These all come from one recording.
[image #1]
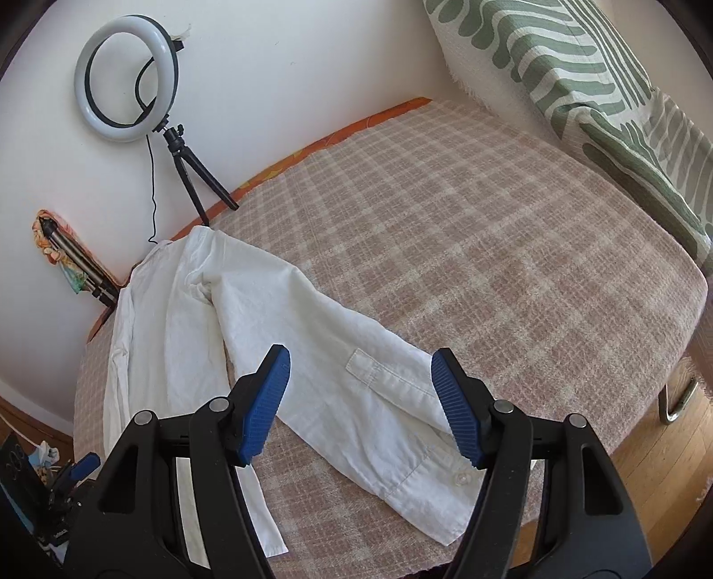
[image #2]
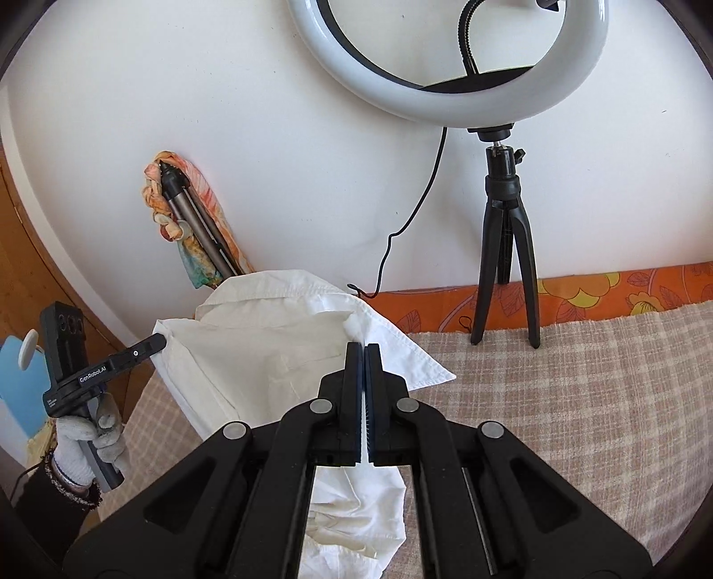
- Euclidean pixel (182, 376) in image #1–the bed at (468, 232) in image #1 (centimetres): 34
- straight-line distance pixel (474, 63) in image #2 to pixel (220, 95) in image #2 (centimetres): 28
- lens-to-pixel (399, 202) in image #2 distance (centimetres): 30
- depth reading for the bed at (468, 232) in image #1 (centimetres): 25
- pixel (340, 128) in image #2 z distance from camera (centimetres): 26
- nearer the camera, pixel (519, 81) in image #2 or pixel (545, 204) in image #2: pixel (519, 81) in image #2
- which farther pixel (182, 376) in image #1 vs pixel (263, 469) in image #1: pixel (182, 376) in image #1
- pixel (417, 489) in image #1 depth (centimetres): 14
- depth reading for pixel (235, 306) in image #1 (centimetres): 26
